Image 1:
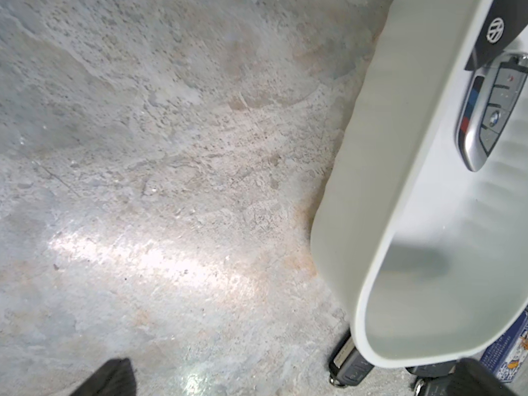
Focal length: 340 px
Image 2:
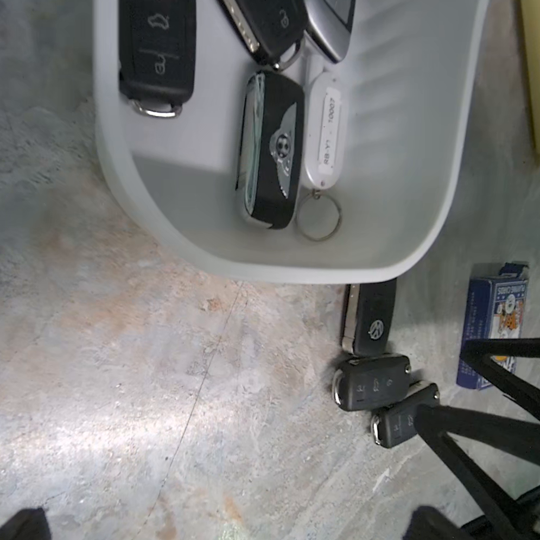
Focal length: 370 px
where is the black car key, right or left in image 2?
Right
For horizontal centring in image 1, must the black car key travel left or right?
Left
